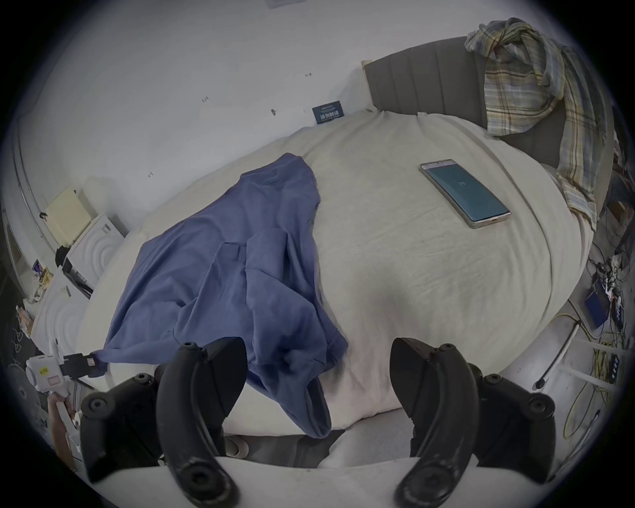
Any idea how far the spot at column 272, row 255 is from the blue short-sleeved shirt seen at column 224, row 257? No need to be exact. 3 inches.
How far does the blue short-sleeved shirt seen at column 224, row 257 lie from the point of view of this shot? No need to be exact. 9 inches.
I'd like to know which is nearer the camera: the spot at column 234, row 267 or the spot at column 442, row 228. The spot at column 442, row 228.
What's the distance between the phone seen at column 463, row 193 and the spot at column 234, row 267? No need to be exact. 13 inches.
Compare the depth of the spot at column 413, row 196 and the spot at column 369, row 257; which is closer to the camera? The spot at column 369, row 257.
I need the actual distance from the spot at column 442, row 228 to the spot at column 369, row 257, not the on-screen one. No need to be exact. 4 inches.
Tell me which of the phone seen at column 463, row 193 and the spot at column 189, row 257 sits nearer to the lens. The phone seen at column 463, row 193.
